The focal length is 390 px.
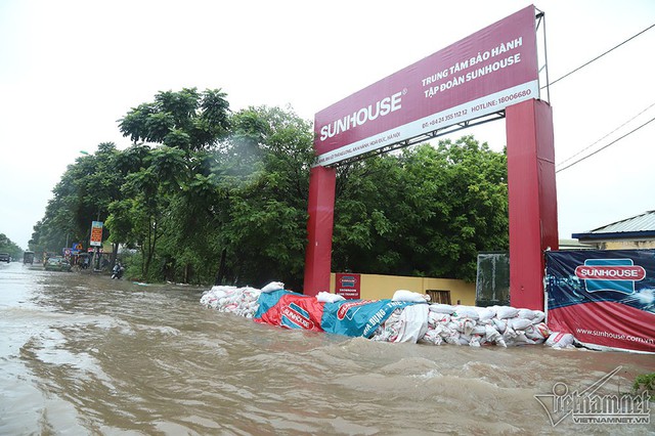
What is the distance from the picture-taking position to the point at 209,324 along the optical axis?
26.9 feet

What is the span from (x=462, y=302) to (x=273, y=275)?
8.11m

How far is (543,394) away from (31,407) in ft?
13.6

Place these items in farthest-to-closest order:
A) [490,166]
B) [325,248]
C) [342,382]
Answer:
[490,166]
[325,248]
[342,382]

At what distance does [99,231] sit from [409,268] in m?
26.8

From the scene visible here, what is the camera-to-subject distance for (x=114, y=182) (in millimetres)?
29859

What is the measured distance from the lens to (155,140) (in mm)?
17250

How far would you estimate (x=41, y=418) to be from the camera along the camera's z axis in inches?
101

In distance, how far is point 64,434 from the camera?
7.65 ft

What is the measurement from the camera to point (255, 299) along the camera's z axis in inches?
415

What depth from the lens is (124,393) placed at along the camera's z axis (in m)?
3.23

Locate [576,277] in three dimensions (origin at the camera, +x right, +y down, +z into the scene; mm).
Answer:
(4586, 1102, 7188)

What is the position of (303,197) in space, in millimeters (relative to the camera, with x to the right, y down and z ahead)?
(-968, -845, 15727)

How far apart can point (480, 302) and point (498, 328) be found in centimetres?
420

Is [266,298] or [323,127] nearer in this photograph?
[266,298]

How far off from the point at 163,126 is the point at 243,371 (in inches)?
588

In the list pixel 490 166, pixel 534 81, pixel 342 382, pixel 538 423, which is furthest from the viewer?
pixel 490 166

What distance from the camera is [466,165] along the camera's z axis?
55.6ft

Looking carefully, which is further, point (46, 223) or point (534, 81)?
point (46, 223)

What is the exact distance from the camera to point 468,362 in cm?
484

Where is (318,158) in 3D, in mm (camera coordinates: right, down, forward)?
(-324, -2231, 14555)

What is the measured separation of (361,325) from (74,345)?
459 cm

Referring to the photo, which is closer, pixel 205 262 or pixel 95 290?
pixel 95 290
